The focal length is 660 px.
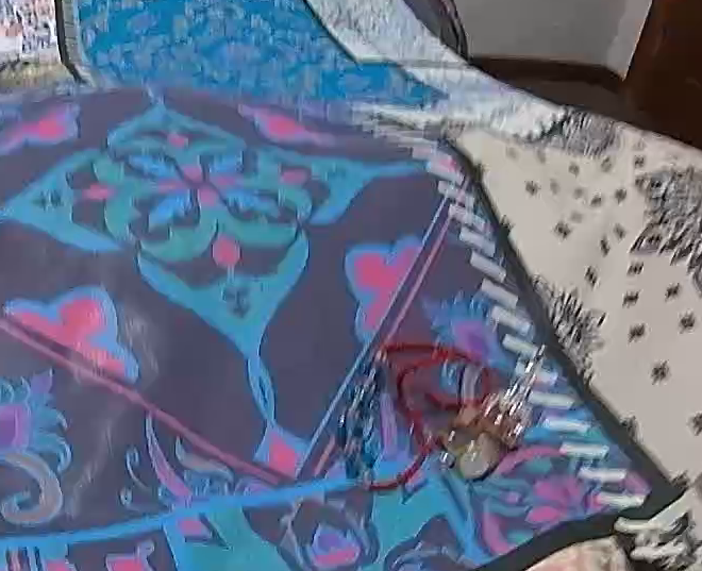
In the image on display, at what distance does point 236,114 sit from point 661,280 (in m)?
0.173

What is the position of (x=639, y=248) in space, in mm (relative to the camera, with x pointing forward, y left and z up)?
(247, -116, 20)

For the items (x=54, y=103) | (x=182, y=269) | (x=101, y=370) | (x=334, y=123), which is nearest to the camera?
(x=101, y=370)

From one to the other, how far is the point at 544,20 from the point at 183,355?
203.1 centimetres

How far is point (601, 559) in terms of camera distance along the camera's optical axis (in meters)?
0.152

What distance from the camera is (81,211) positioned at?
0.182 meters

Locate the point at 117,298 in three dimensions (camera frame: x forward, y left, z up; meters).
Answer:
(0.169, 0.063, -0.002)

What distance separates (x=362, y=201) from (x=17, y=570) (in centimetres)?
15.2

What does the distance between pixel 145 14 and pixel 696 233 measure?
1.532ft

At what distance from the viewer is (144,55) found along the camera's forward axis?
0.462 metres

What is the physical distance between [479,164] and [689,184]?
9.9 centimetres

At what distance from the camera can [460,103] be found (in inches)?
16.96

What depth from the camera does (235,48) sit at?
502 mm

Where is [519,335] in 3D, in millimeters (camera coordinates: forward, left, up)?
(213, -56, -15)

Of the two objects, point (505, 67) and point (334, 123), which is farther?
point (505, 67)

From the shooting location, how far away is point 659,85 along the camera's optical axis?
6.293 ft

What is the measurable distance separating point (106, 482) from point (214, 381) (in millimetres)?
40

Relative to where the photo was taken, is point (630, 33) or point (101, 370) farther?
point (630, 33)

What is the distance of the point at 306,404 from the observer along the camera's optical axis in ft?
0.564

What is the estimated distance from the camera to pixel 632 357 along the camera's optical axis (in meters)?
0.208

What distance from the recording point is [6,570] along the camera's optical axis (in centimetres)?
11.5

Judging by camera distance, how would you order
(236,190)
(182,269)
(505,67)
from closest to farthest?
(182,269)
(236,190)
(505,67)

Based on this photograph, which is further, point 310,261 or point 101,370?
point 310,261
